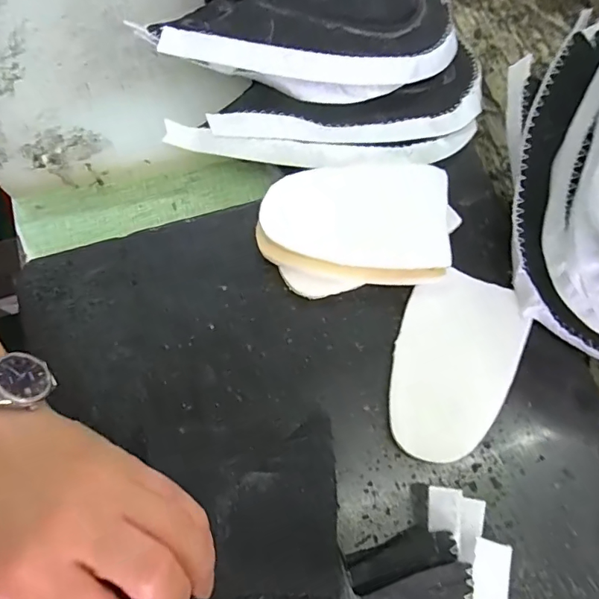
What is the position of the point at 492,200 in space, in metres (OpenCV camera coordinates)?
(0.128, -0.066, 0.310)

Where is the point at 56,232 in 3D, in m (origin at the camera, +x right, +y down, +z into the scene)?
(-0.169, -0.047, 0.326)

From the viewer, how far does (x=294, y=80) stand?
30.2 cm

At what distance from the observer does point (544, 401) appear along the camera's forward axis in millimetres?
266

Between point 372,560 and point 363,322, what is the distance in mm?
124

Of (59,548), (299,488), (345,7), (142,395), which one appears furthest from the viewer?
(345,7)

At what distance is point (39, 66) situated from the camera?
0.339 m

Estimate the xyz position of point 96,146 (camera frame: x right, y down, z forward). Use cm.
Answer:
(-13.8, -10.4, 31.9)

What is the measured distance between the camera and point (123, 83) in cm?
33.1

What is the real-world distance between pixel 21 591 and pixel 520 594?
22.4cm

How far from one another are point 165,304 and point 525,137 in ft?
0.770

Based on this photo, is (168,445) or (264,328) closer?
(168,445)

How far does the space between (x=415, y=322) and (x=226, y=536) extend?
0.152m

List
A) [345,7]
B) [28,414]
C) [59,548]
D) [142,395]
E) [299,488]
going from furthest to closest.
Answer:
[345,7], [142,395], [299,488], [28,414], [59,548]

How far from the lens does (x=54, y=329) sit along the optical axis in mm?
270

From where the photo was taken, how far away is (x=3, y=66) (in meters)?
0.338

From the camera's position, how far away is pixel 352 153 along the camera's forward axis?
0.979 feet

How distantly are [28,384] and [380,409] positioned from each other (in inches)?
7.02

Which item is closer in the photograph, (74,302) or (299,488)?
(299,488)

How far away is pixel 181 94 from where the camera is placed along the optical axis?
0.330 meters

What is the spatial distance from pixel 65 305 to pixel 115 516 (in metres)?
0.139

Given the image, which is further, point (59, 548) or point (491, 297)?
point (491, 297)

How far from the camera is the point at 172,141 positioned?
316 mm
